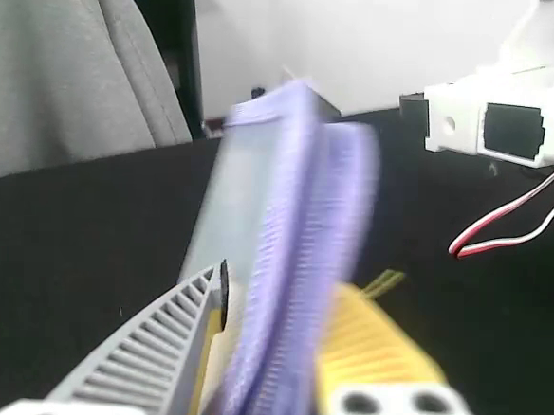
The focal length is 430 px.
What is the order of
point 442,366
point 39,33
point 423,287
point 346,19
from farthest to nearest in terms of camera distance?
1. point 346,19
2. point 39,33
3. point 423,287
4. point 442,366

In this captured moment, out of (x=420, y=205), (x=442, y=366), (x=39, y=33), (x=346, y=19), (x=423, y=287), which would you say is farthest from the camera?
(x=346, y=19)

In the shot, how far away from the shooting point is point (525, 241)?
0.404 meters

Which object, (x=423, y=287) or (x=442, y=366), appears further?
(x=423, y=287)

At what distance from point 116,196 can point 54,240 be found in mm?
74

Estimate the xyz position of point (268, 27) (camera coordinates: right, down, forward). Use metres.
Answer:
(-0.033, -0.729, 1.729)

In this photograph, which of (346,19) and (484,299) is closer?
(484,299)

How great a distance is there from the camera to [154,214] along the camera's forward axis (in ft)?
1.363

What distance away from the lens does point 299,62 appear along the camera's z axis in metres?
1.683

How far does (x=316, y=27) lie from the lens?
151.0 cm

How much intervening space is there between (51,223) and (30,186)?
0.073 meters

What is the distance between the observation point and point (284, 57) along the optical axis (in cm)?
177.8

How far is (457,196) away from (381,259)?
0.444 ft

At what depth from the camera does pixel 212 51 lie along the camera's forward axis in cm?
167.6

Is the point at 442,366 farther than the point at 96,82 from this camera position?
No

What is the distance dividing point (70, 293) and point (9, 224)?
11.7cm

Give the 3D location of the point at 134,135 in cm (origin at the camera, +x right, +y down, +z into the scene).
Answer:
(-20.8, -10.4, 62.4)

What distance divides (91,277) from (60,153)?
0.309 metres

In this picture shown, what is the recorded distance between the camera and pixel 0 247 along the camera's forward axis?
0.375 m

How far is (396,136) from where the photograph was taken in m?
0.548

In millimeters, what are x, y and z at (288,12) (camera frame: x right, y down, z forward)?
(45, -747, 1642)

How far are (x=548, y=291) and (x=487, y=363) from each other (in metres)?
0.101

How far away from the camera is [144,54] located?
0.581m
